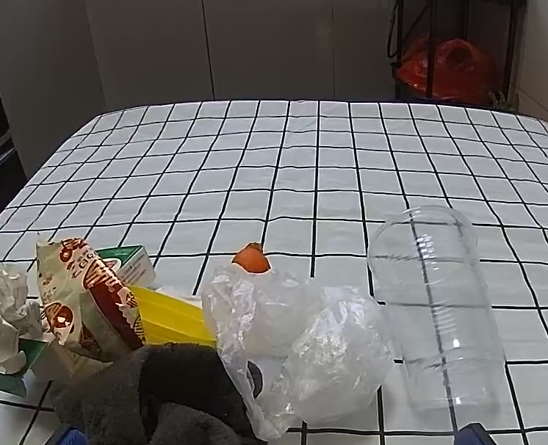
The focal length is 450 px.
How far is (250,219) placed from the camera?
1.207 ft

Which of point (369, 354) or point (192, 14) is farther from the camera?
point (192, 14)

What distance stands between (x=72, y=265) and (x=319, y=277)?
0.16m

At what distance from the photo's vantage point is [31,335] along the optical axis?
20.2 centimetres

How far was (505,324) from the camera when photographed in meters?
0.26

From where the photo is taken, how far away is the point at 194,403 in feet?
0.57

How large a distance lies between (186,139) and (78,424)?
0.41 m

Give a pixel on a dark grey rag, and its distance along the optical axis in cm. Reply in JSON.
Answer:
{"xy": [164, 409], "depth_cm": 15.9}

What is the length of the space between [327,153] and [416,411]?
0.31 meters

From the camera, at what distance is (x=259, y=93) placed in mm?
1309

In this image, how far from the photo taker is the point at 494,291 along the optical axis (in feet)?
0.92

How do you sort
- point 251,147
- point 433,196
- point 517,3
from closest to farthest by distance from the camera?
point 433,196 < point 251,147 < point 517,3

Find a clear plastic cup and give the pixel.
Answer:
(441, 313)

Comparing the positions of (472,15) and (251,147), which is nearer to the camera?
(251,147)

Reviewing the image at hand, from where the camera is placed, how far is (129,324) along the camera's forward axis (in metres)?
0.18

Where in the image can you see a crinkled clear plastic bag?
(311,357)

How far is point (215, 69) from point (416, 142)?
92.5 centimetres

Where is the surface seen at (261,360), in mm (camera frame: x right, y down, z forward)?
(-6, 62, 197)

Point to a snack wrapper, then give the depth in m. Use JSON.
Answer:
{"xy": [81, 297], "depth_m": 0.196}

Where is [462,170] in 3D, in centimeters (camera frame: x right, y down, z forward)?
(18.9, -5.9, 43.1)

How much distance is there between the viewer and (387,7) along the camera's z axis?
1128mm
